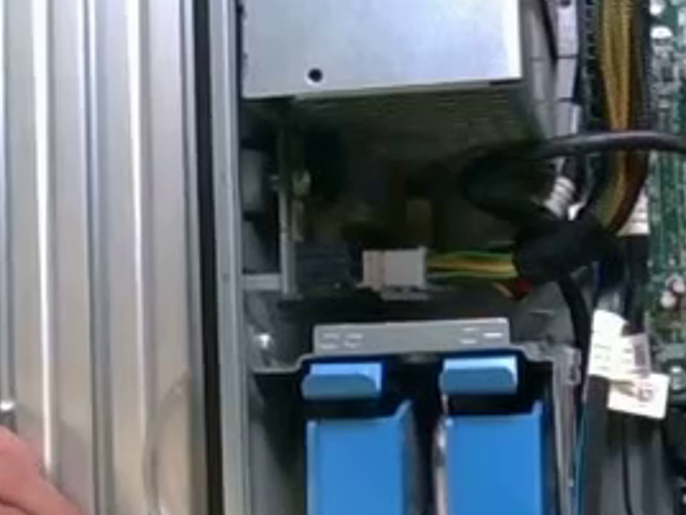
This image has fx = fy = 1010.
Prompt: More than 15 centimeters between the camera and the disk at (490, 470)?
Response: yes

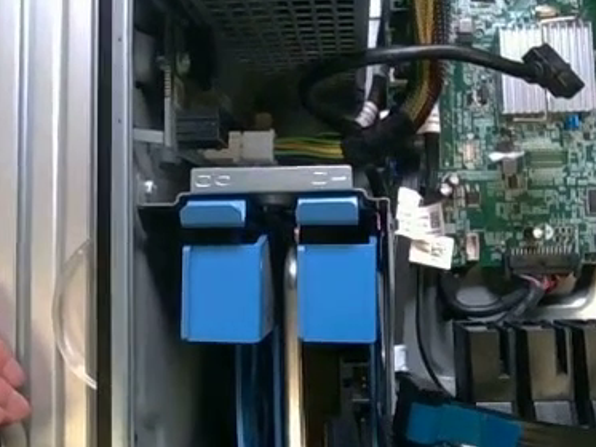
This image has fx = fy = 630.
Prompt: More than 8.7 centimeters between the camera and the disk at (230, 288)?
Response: yes

